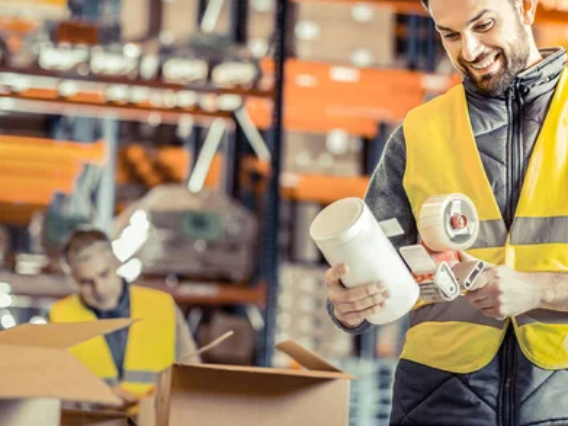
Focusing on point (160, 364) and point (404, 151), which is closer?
point (404, 151)

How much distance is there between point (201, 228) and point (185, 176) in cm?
318

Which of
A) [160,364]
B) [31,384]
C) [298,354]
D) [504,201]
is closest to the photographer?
[31,384]

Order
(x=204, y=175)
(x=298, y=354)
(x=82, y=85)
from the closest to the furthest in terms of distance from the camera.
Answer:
1. (x=298, y=354)
2. (x=82, y=85)
3. (x=204, y=175)

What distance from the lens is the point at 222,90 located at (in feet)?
25.6

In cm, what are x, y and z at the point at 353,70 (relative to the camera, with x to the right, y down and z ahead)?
(45, -91, 909)

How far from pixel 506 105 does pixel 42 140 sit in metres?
8.59

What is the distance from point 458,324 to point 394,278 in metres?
0.27

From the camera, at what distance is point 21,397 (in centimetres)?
236

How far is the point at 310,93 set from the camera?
9.46 m

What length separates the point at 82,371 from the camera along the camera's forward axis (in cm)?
243

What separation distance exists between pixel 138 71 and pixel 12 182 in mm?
4297

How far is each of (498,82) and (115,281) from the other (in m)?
3.30

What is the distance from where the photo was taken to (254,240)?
319 inches

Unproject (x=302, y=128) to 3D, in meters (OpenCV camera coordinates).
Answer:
(0.14, -0.61, 10.28)

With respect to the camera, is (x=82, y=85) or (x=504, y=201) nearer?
(x=504, y=201)

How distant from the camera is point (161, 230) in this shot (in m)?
7.92

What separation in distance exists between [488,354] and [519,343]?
6 cm

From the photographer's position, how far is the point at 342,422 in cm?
347

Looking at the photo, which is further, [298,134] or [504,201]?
[298,134]

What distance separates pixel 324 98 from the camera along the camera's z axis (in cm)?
952

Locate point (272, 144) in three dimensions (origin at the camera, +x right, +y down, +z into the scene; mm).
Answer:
(-62, -365, 7634)

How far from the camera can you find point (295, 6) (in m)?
9.31
